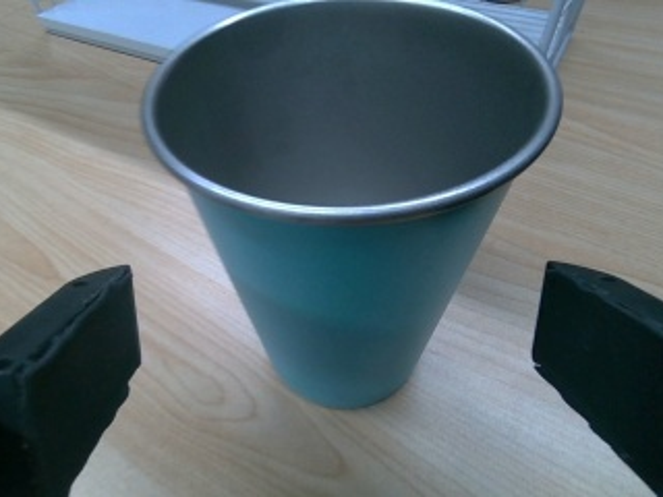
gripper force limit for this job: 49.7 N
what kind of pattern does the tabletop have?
light wood grain
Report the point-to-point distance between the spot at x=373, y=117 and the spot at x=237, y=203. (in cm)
7.8 cm
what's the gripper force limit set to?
the gripper force limit is 49.7 N.
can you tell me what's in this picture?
an empty teal metal cup stands on a wooden surface between two dark gripper fingers, with part of a white rack-like object behind it.
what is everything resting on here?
it's all on a light wooden tabletop.
